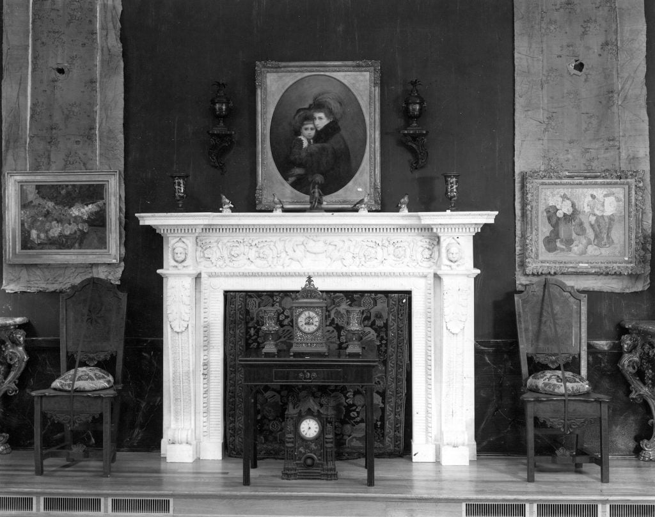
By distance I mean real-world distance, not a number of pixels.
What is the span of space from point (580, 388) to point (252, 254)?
2.50 meters

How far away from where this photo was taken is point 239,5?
5668mm

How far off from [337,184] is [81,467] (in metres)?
2.79

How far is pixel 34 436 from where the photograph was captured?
5426 millimetres

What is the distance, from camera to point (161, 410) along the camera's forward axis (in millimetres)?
5672

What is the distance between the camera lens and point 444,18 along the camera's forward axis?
561cm

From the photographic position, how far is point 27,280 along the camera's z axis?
5.73 metres

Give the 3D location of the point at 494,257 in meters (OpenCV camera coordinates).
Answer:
(1.28, 0.00, 5.61)

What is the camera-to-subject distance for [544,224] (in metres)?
5.53

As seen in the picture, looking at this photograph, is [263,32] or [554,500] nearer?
[554,500]

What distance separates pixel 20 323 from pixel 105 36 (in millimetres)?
2309

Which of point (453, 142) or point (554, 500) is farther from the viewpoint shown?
point (453, 142)

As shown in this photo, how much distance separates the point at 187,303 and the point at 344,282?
3.87 feet

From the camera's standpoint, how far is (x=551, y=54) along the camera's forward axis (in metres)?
5.54

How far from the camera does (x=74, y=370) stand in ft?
16.5

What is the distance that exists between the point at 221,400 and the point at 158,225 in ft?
4.56

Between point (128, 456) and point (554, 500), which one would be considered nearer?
point (554, 500)

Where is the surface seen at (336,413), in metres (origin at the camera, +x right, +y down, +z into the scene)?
(0.07, 1.14, 5.36)

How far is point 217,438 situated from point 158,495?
88 centimetres

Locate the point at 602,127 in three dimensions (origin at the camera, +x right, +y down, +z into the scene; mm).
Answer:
(2084, -992, 5512)

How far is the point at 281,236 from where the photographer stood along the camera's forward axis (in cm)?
545
